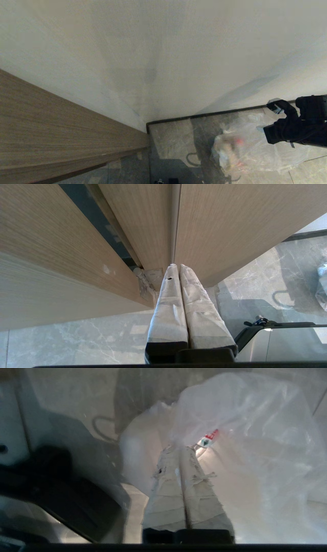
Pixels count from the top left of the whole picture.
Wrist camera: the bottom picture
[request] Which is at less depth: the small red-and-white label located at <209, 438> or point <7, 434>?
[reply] small red-and-white label located at <209, 438>
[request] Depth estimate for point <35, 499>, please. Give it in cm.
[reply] 31.8
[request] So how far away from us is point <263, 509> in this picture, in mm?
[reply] 564
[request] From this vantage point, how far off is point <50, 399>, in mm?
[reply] 480
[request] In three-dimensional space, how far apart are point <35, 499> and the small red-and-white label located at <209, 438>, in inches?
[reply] 17.0
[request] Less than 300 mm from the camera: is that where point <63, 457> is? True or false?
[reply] False
